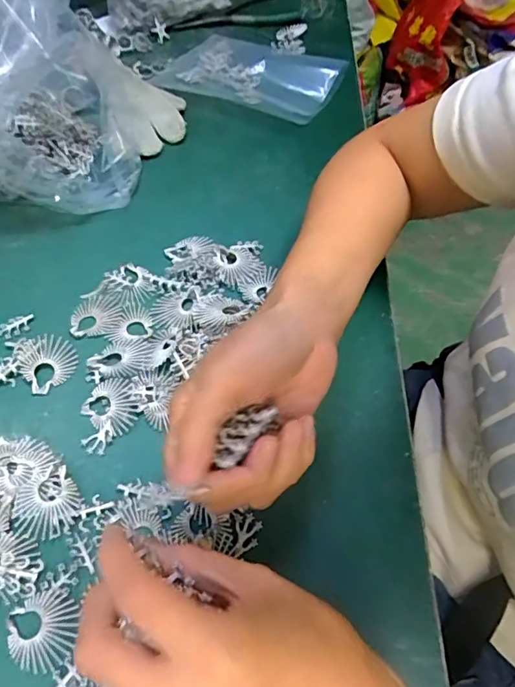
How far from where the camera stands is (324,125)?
22.15 inches

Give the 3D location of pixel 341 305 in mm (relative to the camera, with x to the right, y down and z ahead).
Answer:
(48, -22, 286)

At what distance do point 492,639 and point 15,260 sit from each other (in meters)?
0.497

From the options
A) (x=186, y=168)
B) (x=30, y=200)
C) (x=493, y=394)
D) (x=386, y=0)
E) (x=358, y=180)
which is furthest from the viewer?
(x=386, y=0)

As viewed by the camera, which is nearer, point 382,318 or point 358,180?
point 358,180

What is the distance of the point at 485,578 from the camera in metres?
0.361

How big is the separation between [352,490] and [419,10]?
1.656 m

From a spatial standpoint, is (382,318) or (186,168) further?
(186,168)

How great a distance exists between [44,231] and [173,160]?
0.155 meters

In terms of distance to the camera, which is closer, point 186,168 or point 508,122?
point 508,122

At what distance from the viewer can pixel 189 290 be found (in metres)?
0.417

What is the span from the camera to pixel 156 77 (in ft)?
1.961

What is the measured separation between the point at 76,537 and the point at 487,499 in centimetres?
25.0

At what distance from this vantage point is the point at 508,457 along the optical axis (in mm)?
254

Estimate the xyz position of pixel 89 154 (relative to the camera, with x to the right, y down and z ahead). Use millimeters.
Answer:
(-174, -196, 512)

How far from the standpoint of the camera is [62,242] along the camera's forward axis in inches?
18.08

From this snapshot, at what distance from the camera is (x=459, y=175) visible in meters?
0.327

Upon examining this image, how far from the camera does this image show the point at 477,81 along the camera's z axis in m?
0.311

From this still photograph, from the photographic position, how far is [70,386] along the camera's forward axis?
373mm

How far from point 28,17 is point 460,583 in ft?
2.396

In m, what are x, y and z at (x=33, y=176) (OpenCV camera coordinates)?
(-0.208, -0.155, 0.459)

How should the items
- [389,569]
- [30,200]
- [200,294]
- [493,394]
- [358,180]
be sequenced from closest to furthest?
1. [493,394]
2. [389,569]
3. [358,180]
4. [200,294]
5. [30,200]

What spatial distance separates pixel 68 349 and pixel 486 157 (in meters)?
0.320
